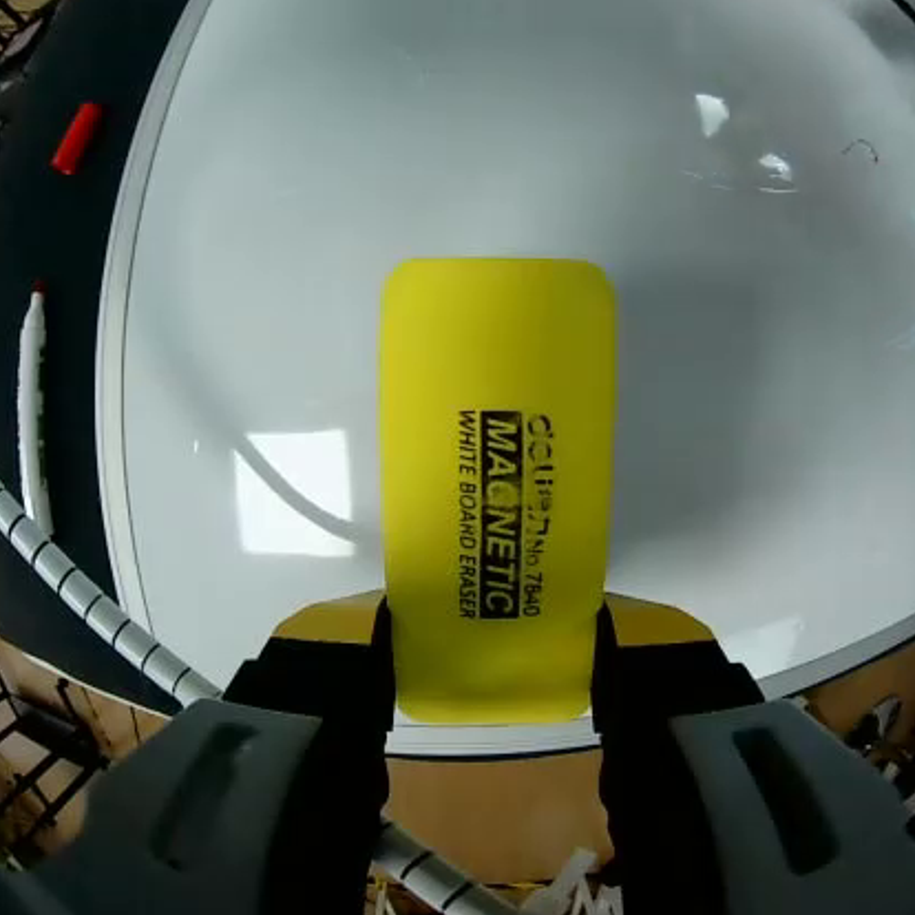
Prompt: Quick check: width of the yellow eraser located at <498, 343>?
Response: Approx. 4.3 centimeters

